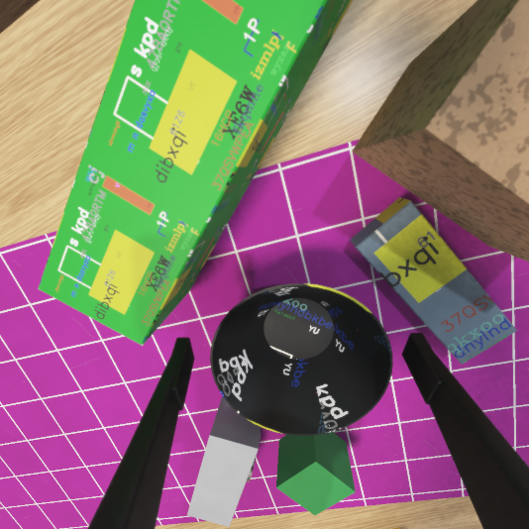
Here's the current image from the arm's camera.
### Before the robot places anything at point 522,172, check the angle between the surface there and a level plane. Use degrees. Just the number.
0

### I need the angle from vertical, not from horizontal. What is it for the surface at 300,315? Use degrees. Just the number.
90

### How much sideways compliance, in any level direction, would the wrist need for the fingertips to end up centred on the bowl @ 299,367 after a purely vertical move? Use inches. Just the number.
1.1

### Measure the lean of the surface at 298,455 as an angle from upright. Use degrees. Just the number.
0

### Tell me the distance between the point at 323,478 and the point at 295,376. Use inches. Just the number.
2.8

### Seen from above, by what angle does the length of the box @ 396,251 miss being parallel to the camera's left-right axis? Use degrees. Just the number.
45

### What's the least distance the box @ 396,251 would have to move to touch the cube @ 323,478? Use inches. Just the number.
4.4

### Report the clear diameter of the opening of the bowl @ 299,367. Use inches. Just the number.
4.0

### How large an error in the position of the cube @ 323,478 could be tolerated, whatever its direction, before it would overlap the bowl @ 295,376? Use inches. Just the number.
1.2

